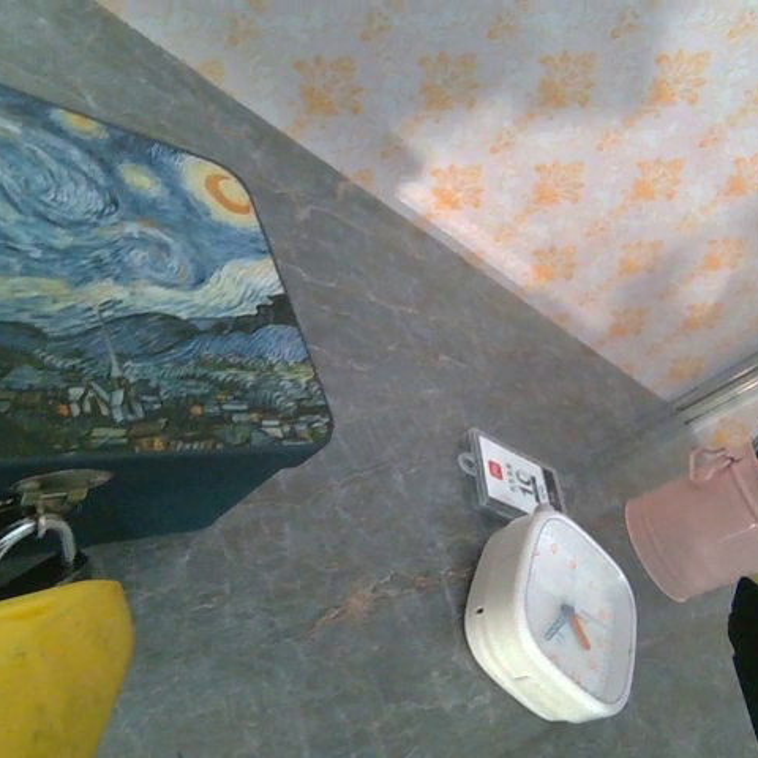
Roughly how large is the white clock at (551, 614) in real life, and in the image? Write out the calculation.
Physical size ~ 10.2 cm
Endpoints: (551, 510), (551, 719)
Size in pixels = 719 - 510 = 209 px
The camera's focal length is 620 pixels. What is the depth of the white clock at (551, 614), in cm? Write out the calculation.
Distance from the camera = focal length * physical size / size in pixels = 620 * 10.2 / 209 = 30.3 cm
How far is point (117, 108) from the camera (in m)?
0.342
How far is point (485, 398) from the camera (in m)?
0.461
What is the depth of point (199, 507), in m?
0.216
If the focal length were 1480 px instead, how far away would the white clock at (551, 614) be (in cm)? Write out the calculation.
Distance from the camera = focal length * physical size / size in pixels = 1480 * 10.2 / 209 = 72.2 cm
